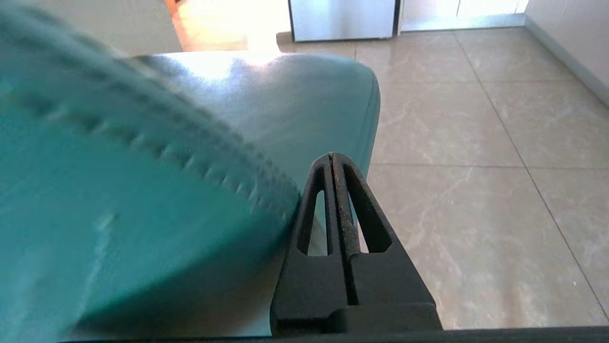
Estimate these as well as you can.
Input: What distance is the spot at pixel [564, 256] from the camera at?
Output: 78 centimeters
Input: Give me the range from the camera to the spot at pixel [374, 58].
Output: 167 centimeters
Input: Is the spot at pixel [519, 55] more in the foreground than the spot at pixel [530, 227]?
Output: no
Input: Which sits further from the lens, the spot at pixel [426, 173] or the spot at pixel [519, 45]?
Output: the spot at pixel [519, 45]
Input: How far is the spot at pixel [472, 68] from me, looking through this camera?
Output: 149 centimeters
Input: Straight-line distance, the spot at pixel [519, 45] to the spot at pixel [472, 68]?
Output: 32 centimeters
